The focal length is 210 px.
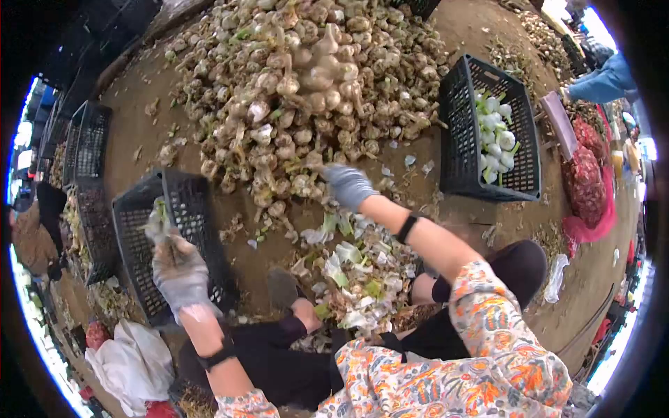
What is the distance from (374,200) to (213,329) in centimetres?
34.3

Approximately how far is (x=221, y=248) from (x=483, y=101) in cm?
107.0

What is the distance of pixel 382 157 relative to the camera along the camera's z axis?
0.659 m

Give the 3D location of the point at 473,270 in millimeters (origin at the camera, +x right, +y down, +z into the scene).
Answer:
(206, 86, 259)

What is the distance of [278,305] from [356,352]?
40.2cm

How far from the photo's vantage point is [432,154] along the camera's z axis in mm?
663

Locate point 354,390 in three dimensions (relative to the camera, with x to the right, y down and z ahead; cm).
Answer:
(2.9, 24.1, 21.4)

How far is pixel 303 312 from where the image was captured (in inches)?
22.02

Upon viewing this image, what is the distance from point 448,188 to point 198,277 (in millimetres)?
702

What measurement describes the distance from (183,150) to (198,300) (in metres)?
0.667

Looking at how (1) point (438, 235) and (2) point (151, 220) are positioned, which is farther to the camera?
(2) point (151, 220)

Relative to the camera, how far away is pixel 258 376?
2.114ft

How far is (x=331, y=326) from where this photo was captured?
2.069 ft

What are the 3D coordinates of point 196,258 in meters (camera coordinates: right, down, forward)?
(-0.221, 0.075, 0.289)

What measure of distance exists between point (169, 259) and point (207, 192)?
0.401m

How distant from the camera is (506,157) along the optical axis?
0.550m

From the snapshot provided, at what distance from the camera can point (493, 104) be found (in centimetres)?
54.1

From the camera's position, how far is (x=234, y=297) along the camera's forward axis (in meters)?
0.644

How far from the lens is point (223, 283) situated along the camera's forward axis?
645 millimetres
